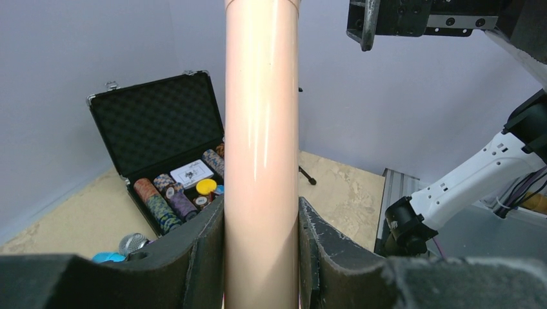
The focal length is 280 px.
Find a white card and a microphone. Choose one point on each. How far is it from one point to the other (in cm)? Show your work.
White card: pixel (194, 172), depth ≈ 72.4 cm
Microphone: pixel (135, 241), depth ≈ 53.5 cm
Gap across the image ≈ 13.7 cm
Depth gap = 72.4 − 53.5 = 18.9 cm
Straight-line distance = √(gap across the image² + depth gap²) = √(13.7² + 18.9²) = 23.3 cm
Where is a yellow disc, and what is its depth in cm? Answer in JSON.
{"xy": [206, 186], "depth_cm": 69.3}
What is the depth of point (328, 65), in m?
0.737
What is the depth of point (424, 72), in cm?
65.3
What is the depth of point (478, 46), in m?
0.583
